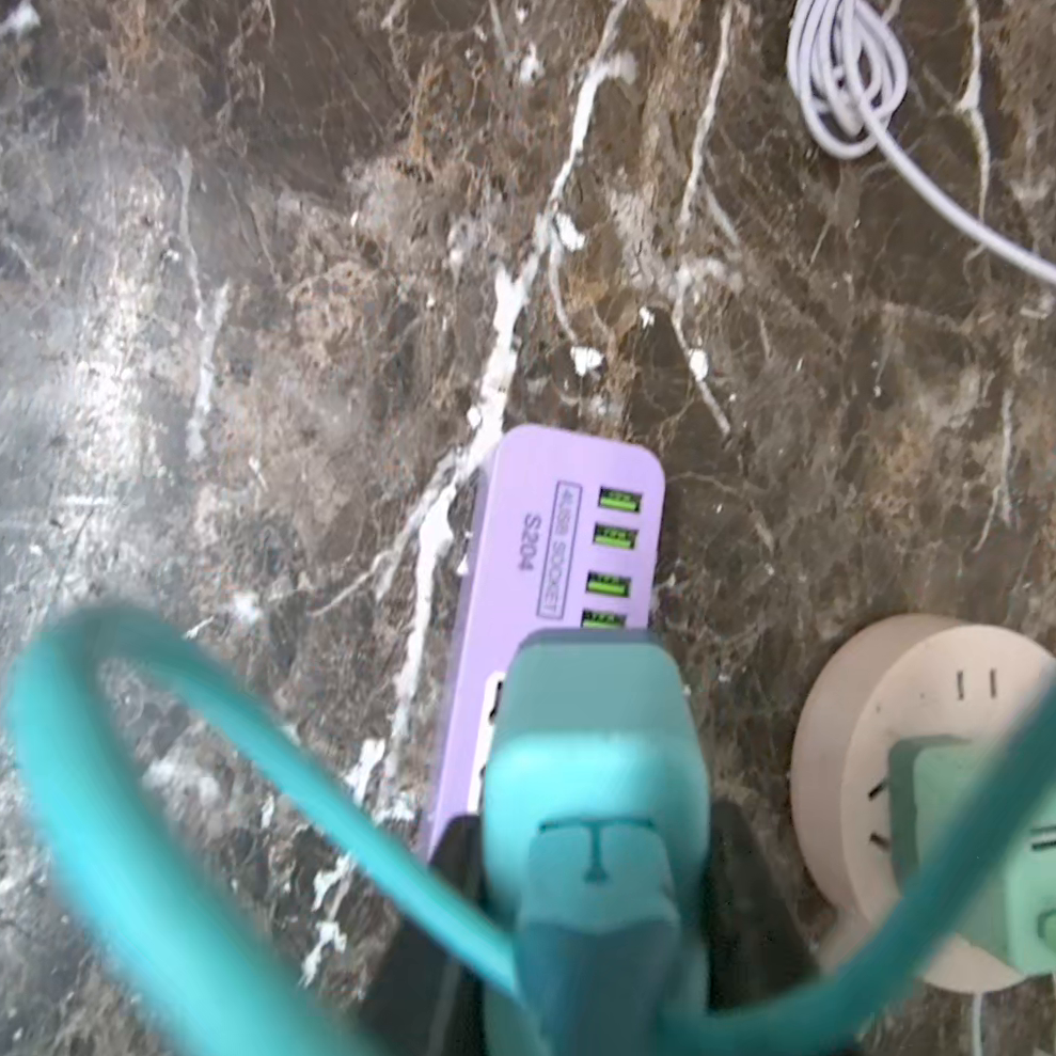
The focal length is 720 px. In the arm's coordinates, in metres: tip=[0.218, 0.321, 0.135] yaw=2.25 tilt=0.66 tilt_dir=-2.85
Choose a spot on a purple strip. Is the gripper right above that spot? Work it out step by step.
Purple strip: at (547, 557)
Spot straight below the gripper: (487, 698)
Gap right in the image ≈ 0.015 m
Gap up in the image ≈ 0.033 m
Image right, in the arm's axes = (cos(yaw), sin(yaw)) = (cos(2.25), sin(2.25)) = (-0.628, 0.778)
Image up, in the arm's axes = (-sin(yaw), cos(yaw)) = (-0.778, -0.628)
Move = gap right × image right + gap up × image up = 0.015 × (-0.628, 0.778) + 0.033 × (-0.778, -0.628) = (-0.035, -0.009) m
Target = tip + move = (0.218, 0.321) + (-0.035, -0.009) = (0.183, 0.312) m
Distance to move = √((-0.035)² + (-0.009)²) = 0.036 m
Lined up (within 0.02 m)? 0.036 ≥ 0.02, so no
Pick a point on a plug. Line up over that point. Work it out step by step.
Plug: at (598, 746)
Spot straight below the gripper: (487, 698)
Gap right in the image ≈ -0.003 m
Gap up in the image ≈ 0.015 m, after correcting for the viewing angle (in raw pixels, the point is below the landing spot)
Image right, in the arm's axes = (cos(yaw), sin(yaw)) = (cos(2.25), sin(2.25)) = (-0.628, 0.778)
Image up, in the arm's axes = (-sin(yaw), cos(yaw)) = (-0.778, -0.628)
Move = gap right × image right + gap up × image up = -0.003 × (-0.628, 0.778) + 0.015 × (-0.778, -0.628) = (-0.010, -0.012) m
Target = tip + move = (0.218, 0.321) + (-0.010, -0.012) = (0.208, 0.309) m
Distance to move = √((-0.010)² + (-0.012)²) = 0.016 m
Lined up to begin with (within 0.02 m)? 0.016 < 0.02, so yes
